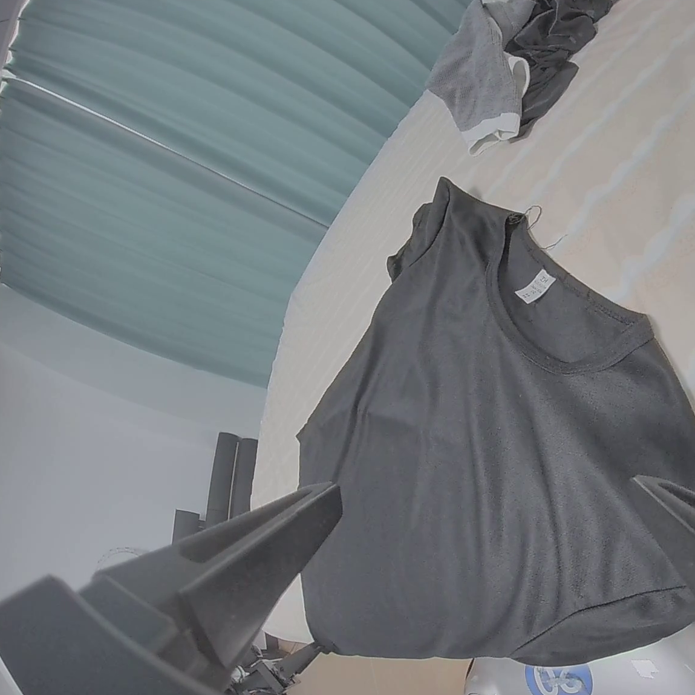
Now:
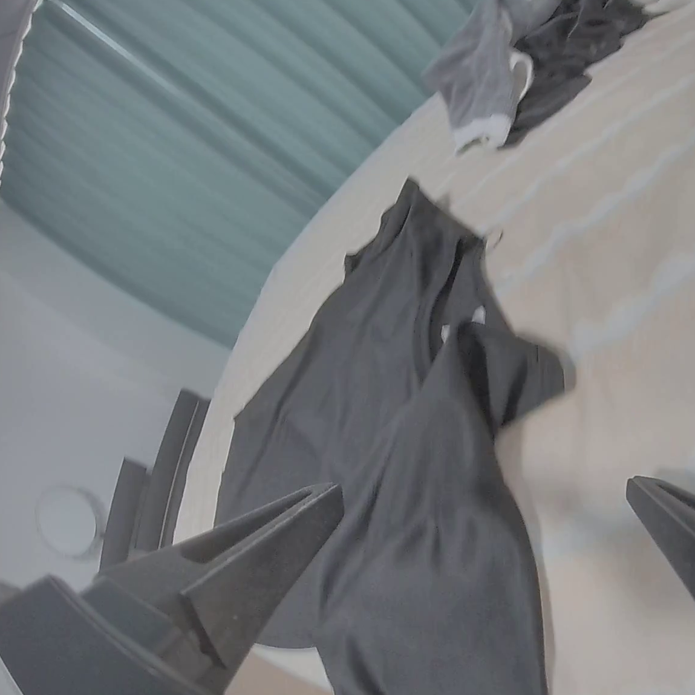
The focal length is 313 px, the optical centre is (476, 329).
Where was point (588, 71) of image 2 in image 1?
[572, 60]
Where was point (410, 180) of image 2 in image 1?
[443, 179]
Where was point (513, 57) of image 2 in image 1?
[510, 59]
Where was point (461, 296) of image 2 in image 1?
[519, 264]
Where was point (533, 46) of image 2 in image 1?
[523, 46]
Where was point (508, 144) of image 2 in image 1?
[520, 135]
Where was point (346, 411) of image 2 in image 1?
[435, 382]
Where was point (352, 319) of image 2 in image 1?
[415, 309]
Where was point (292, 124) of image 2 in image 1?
[284, 157]
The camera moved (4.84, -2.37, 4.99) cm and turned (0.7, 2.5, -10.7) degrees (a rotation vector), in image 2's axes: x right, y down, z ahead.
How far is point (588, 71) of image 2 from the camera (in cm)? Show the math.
Match in image 1: (572, 60)
Lens distortion: too large to triangulate
Estimated depth ≈ 30.5 cm
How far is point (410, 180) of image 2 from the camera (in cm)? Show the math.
Match in image 1: (443, 179)
Lens distortion: too large to triangulate
Estimated depth ≈ 31.2 cm
